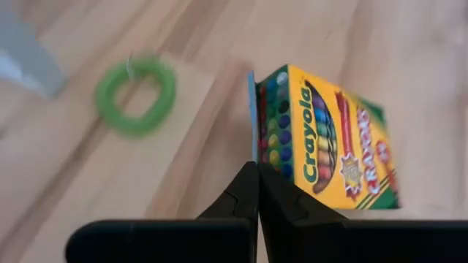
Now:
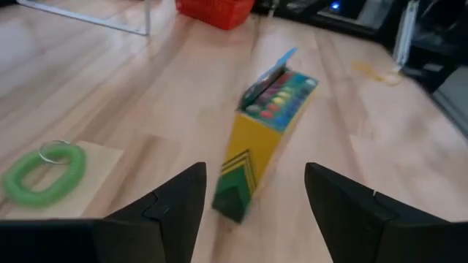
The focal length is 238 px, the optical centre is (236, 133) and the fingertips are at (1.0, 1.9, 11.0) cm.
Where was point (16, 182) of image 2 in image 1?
[107, 101]
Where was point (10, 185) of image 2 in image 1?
[102, 104]
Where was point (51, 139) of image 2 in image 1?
[133, 45]
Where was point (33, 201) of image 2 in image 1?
[129, 129]
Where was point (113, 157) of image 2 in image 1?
[204, 84]
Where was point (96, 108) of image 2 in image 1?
[180, 4]
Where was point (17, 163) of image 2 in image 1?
[105, 77]
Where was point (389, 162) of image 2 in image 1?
out of view
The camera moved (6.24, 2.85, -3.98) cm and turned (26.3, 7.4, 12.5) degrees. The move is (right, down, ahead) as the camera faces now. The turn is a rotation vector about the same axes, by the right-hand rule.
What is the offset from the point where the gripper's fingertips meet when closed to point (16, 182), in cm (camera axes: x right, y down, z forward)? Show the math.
Same point in image 1: (107, 101)
Lens distortion: small
Without the rotation = (107, 101) rotated by (-26.3, -7.4, -12.5) degrees = (60, 254)
Disparity in y = 254 - 182 = 72 px
Pixels from centre = 254 - 133 = 121 px
Depth = (focal length * move down - pixels from centre * move ahead) / disparity = (238 * 2.85 - 121 * (-3.98)) / 72 = (678.3 - (-481.58)) / 72 = 1159.88 / 72 = 16.1 cm
Right of the camera ≈ -15.1 cm
Down from the camera ≈ 3.3 cm
Offset = (right, down, depth) - fingertips = (-15.1, 3.3, 16.1) - (1.0, 1.9, 11.0) = (-16.1, 1.4, 5.1) cm
Is that point where the fingertips would close? no
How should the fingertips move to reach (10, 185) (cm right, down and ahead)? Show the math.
Same point in image 1: (102, 104)
Lens distortion: small
Without the rotation = (102, 104) rotated by (-26.3, -7.4, -12.5) degrees = (53, 259)
Disparity in y = 259 - 185 = 74 px
Pixels from centre = 259 - 133 = 126 px
Depth = (focal length * move down - pixels from centre * move ahead) / disparity = (238 * 2.85 - 126 * (-3.98)) / 74 = (678.3 - (-501.48)) / 74 = 1179.78 / 74 = 15.9 cm
Right of the camera ≈ -15.3 cm
Down from the camera ≈ 3.5 cm
Offset = (right, down, depth) - fingertips = (-15.3, 3.5, 15.9) - (1.0, 1.9, 11.0) = (-16.3, 1.6, 4.9) cm
Is that point where the fingertips would close? no
